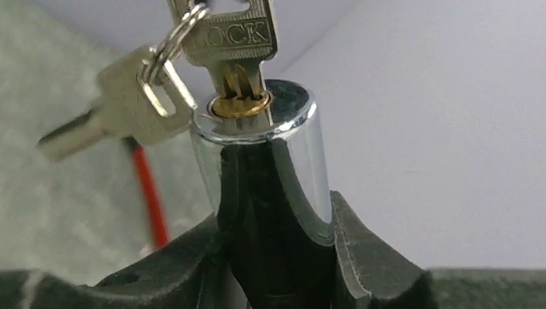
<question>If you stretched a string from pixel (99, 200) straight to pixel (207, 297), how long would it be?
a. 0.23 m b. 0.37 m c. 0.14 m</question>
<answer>b</answer>
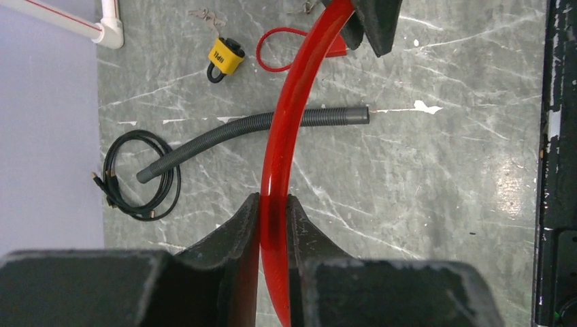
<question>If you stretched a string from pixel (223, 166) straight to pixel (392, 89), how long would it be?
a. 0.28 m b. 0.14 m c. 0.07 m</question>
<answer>a</answer>
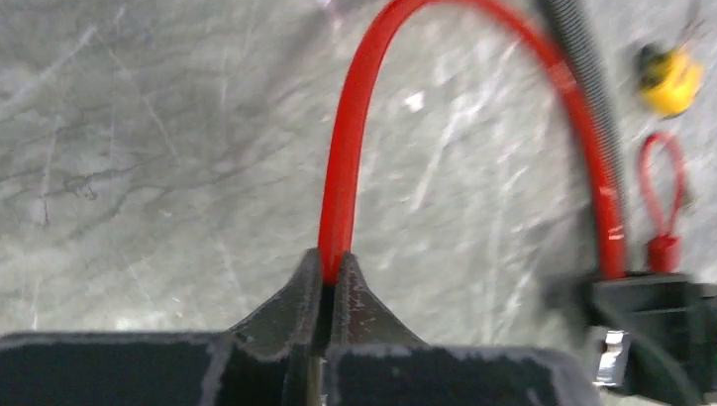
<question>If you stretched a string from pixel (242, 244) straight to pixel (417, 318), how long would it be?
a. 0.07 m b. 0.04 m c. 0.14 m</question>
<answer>c</answer>
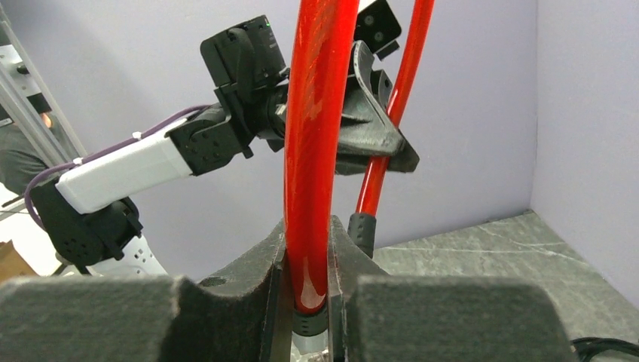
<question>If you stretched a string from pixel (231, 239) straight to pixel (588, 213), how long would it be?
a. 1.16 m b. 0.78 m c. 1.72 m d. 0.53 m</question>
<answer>b</answer>
